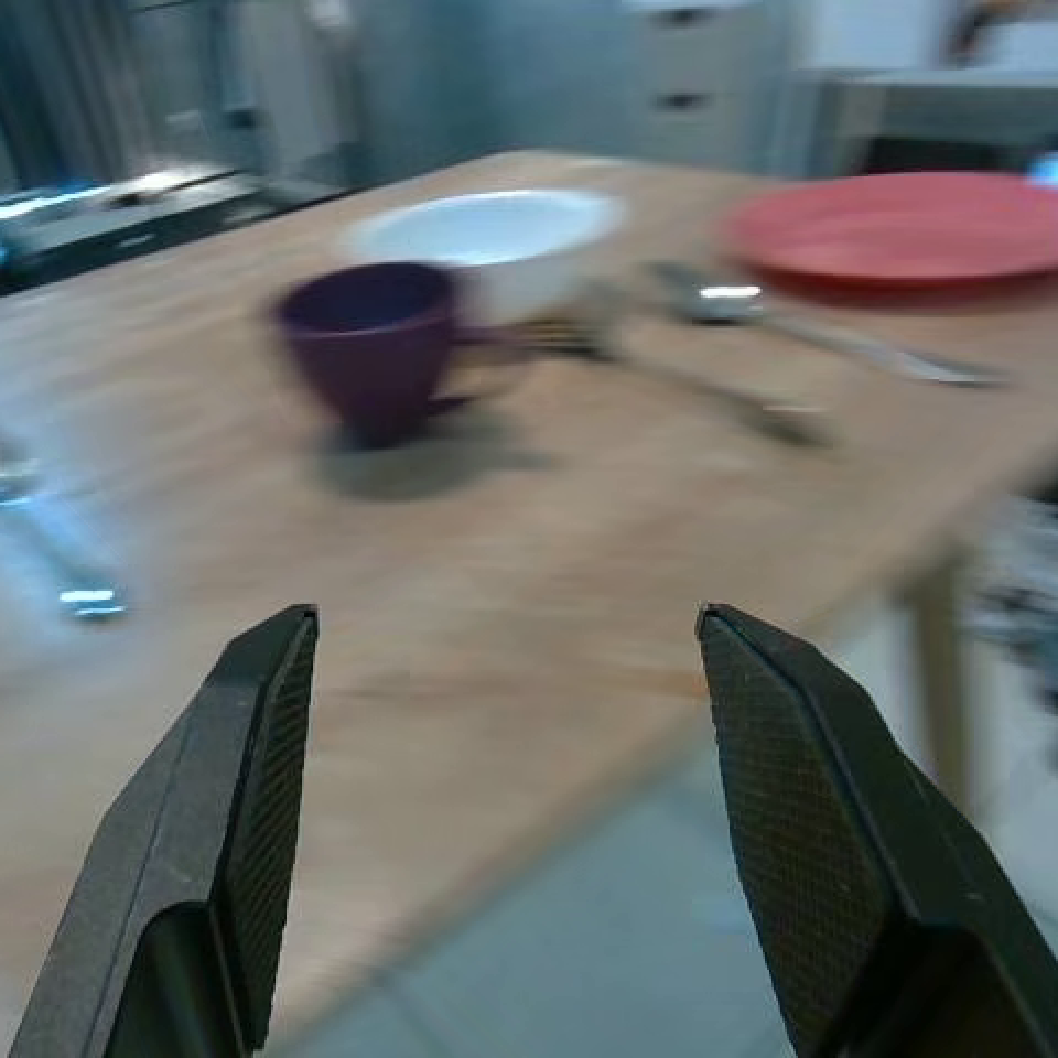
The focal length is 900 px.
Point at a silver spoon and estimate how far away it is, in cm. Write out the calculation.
Location: (702, 298)
Opposite edges: (663, 286), (1003, 381)
Apparent span = sqrt((1003 - 663)**2 + (381 - 286)**2) = 353 px
Actual span ~ 17.9 cm
Distance from the camera = focal length * actual span / apparent span = 900 * 17.9 / 353 = 45.6 cm
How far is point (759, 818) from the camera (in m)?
0.086
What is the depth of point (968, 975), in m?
0.062
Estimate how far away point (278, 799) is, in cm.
8.1
